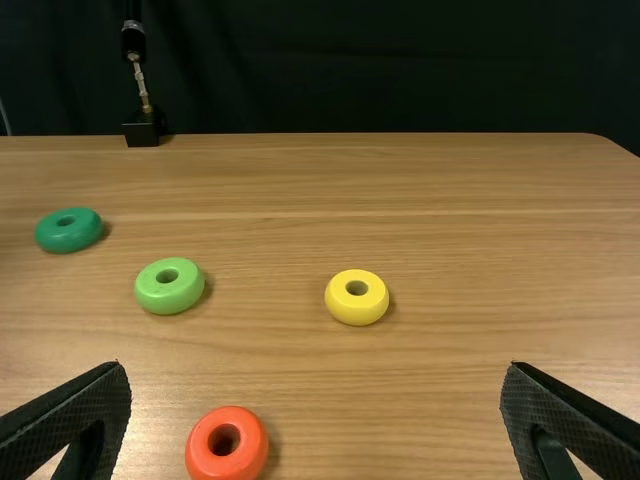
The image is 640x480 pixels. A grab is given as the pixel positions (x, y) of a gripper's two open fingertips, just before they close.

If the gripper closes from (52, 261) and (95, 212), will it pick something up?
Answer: Yes

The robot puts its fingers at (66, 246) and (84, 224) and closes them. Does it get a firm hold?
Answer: No

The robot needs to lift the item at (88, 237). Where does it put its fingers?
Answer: [[27, 250], [113, 221]]

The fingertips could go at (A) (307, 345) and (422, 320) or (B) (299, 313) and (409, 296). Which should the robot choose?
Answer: B

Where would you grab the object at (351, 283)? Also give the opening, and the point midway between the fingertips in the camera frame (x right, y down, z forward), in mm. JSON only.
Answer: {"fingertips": [[312, 299], [400, 309]], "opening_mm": 69, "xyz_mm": [33, 49, 304]}

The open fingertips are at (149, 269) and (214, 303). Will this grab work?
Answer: Yes

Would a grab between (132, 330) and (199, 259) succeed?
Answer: Yes

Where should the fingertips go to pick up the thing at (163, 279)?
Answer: [[124, 307], [217, 278]]

